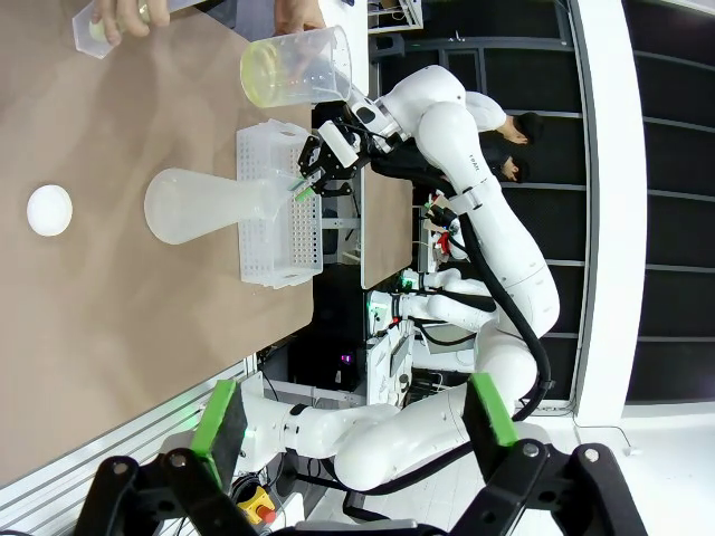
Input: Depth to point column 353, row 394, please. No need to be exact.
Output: about 83 in
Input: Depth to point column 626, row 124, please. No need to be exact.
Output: about 153 in
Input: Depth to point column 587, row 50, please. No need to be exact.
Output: about 154 in
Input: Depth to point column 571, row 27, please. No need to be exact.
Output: about 164 in
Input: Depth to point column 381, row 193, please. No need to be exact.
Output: about 82 in
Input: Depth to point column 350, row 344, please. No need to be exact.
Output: about 110 in
